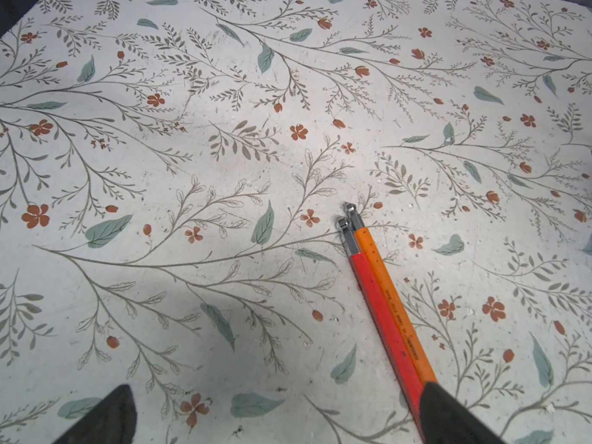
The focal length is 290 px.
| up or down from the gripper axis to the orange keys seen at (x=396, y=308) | down |
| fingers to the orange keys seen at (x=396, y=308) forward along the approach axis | 8.8 cm |
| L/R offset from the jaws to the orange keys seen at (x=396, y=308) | 8.1 cm right |
